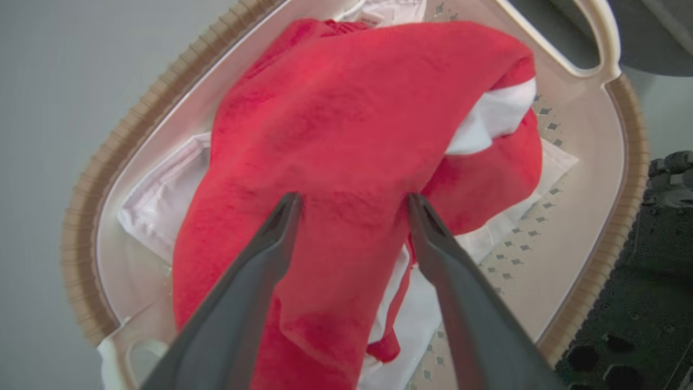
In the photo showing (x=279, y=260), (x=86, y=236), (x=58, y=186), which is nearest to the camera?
(x=279, y=260)

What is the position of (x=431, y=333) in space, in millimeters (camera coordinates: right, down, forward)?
(66, 114, 202)

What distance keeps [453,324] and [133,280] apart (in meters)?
0.142

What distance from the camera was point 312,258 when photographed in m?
0.111

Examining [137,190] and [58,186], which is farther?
[58,186]

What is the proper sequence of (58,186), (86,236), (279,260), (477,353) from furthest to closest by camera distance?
(58,186), (86,236), (279,260), (477,353)

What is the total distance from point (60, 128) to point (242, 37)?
10.02 inches

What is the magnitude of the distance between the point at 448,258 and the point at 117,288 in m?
0.142

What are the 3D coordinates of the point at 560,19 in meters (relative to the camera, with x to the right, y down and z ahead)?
(0.142, -0.111, 0.167)

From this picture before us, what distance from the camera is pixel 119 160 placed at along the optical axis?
0.366 ft

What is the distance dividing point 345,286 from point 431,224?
4.8 centimetres

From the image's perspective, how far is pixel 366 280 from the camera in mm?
113

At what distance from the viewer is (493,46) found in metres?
0.111

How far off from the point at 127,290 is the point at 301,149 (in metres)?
0.106

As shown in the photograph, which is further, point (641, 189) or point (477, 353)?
point (641, 189)

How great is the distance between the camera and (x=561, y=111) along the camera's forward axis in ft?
0.613

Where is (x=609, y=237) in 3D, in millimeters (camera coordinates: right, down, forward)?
(154, 30, 148)

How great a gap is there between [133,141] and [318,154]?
8.2 centimetres

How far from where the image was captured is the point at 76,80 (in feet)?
0.805

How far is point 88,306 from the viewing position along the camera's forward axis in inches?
4.06

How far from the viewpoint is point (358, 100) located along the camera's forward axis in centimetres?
11.3

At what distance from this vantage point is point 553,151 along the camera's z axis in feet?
0.651
